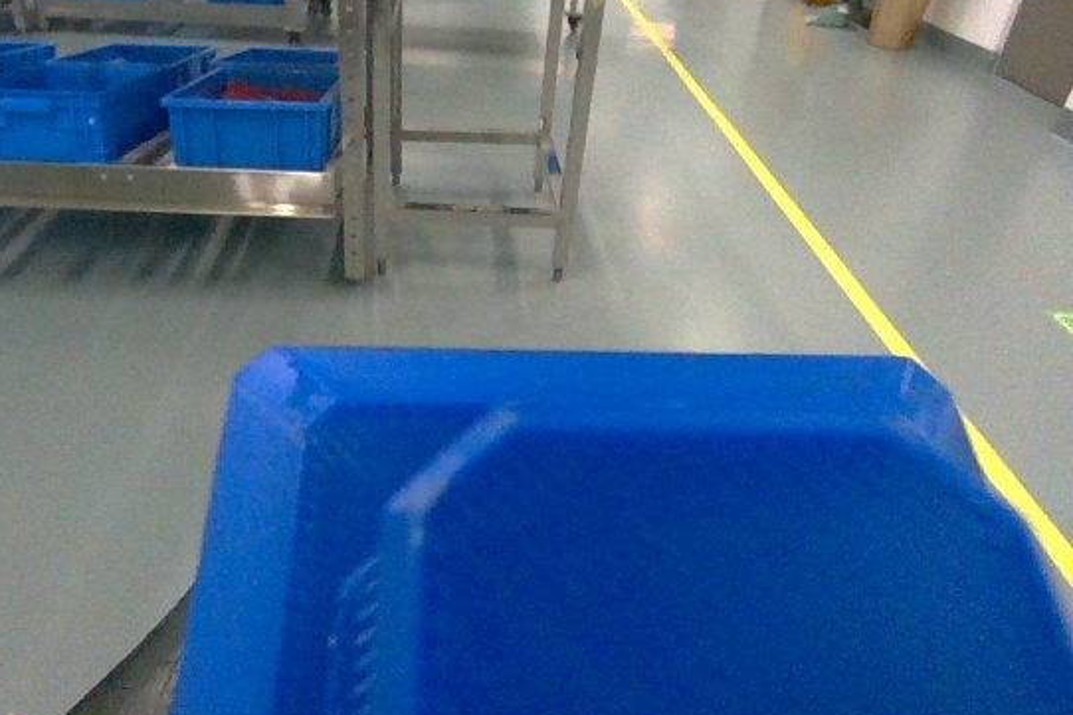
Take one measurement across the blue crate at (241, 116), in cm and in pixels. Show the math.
Actual size ~ 35.0 cm
Edge pixels: (171, 116), (335, 116)
Size in pixels = 335 - 171 = 164 px
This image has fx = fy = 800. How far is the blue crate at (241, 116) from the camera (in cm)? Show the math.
Depth = focal length * actual size / size in pixels = 800 * 35.0 / 164 = 170.7 cm
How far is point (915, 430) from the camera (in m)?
0.064
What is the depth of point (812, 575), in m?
0.060
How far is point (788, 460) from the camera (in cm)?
6.2
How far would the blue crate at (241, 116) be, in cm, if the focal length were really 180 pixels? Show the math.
Depth = focal length * actual size / size in pixels = 180 * 35.0 / 164 = 38.4 cm
